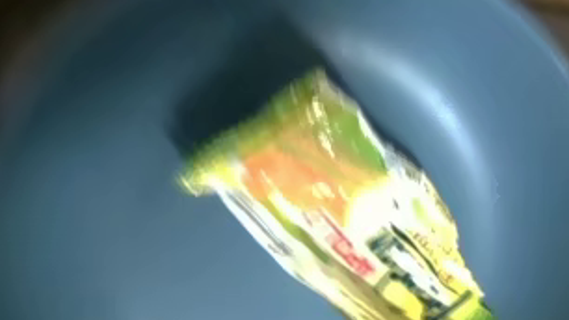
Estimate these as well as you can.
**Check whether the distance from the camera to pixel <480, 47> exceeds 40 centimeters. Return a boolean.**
false

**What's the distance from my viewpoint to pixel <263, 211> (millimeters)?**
The depth is 198 millimeters.

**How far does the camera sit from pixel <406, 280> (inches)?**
Roughly 8.3 inches from the viewpoint.

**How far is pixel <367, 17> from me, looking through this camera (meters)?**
0.208 meters or so.

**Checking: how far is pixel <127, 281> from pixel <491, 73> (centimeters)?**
It's about 14.2 centimeters.

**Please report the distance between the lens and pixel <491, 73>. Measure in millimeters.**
Close to 208 millimeters.

